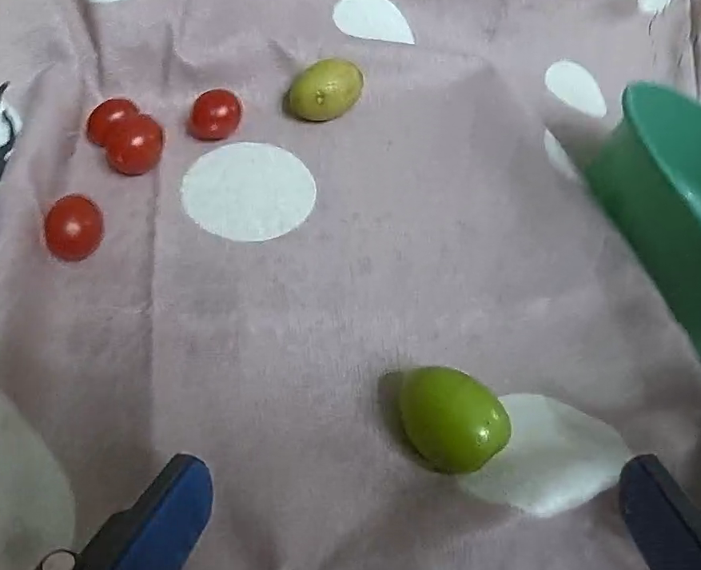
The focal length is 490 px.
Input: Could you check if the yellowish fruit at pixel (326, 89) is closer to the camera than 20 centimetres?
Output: No.
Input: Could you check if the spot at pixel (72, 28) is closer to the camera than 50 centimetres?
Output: Yes.
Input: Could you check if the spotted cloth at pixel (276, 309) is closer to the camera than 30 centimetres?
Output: Yes.
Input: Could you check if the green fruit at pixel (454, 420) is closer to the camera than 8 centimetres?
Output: No.
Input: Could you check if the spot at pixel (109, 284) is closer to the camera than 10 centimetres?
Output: No.
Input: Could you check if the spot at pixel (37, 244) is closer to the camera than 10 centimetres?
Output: No.
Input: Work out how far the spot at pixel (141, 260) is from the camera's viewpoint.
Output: 20.5 centimetres.
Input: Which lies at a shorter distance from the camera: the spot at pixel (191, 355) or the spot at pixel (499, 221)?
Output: The spot at pixel (191, 355).
